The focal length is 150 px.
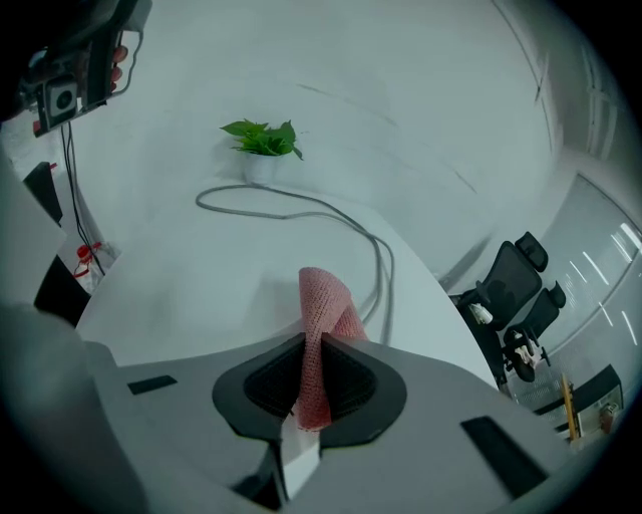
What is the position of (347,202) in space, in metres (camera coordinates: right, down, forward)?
(0.104, -0.211, 0.528)

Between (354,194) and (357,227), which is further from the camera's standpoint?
(354,194)

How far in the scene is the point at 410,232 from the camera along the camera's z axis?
2.377 feet

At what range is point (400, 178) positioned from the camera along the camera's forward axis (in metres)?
0.517

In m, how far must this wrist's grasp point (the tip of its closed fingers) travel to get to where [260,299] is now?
0.079

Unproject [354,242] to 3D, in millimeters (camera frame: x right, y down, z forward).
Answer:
(75, -38, 316)

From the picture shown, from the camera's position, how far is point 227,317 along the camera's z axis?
132 millimetres

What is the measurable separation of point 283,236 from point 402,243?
339 mm

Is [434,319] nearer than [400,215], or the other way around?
[434,319]

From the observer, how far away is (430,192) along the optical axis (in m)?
0.574

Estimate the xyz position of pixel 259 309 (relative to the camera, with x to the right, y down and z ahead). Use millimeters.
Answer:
(-63, 52, 150)

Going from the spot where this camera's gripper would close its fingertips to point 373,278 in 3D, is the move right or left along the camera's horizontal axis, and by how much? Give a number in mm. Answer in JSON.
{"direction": "right", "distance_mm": 99}

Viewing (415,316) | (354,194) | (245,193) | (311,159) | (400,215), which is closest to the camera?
(415,316)

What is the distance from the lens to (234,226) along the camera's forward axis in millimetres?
238

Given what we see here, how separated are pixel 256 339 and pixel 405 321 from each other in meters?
0.196

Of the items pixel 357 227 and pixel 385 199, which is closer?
pixel 357 227

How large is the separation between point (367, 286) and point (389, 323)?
6.5 cm

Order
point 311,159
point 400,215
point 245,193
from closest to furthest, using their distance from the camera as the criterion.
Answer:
point 245,193
point 311,159
point 400,215

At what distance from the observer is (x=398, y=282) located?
10.14 inches

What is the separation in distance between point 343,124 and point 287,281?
19.45 inches

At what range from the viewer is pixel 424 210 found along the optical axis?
2.097 ft

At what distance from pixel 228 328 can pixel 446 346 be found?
0.977 feet

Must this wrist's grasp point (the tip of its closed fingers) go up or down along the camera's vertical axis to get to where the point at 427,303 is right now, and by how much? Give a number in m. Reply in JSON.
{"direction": "down", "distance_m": 0.026}

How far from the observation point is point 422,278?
298 millimetres

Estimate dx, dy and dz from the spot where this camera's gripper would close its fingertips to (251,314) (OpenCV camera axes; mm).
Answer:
(-62, 2, 36)

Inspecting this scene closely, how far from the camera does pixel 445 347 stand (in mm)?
174

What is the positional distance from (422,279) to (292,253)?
0.921 ft
